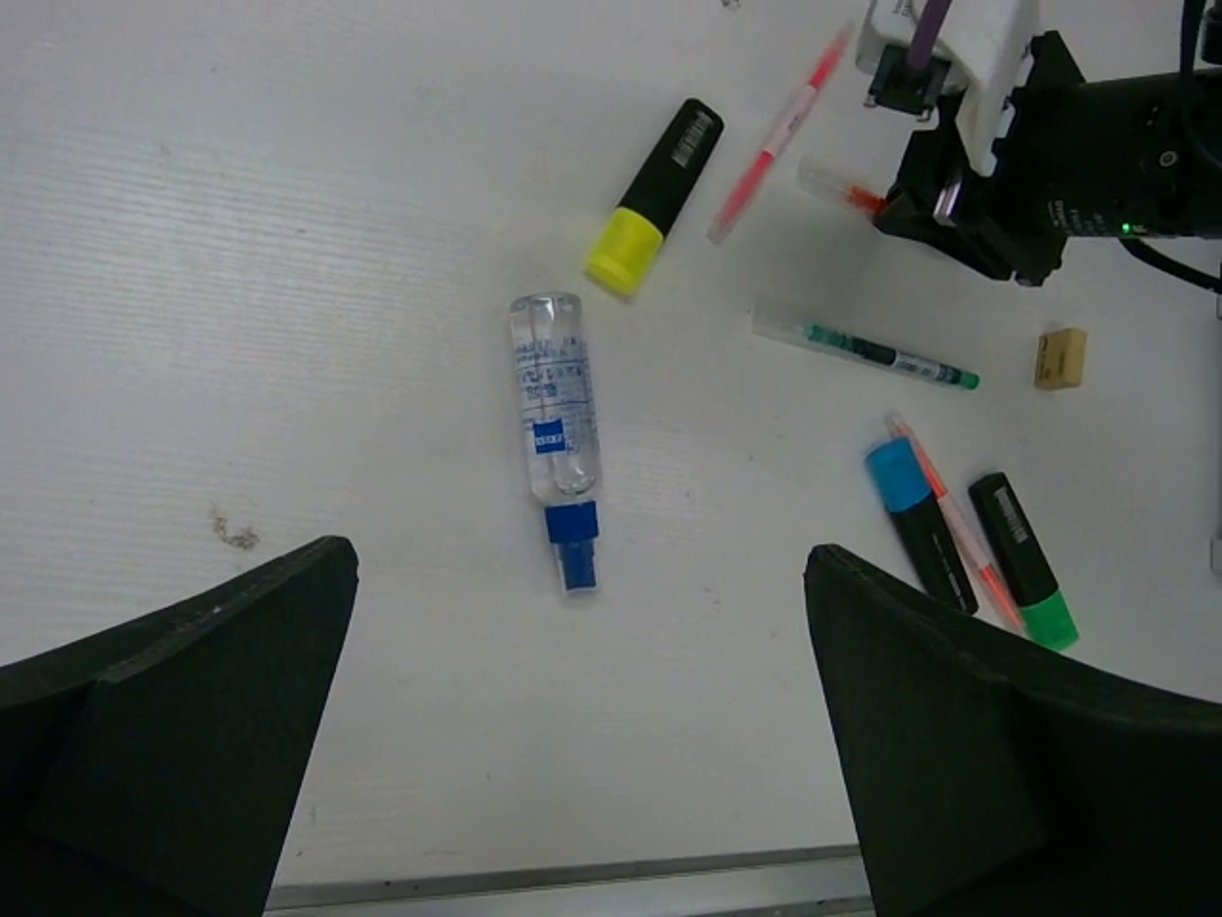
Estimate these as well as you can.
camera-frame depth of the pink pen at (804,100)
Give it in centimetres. about 38.9 cm
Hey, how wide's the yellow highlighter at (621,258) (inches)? about 1.0 in
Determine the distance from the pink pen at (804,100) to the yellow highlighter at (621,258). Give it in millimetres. about 146 mm
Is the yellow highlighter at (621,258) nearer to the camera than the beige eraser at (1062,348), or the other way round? the yellow highlighter
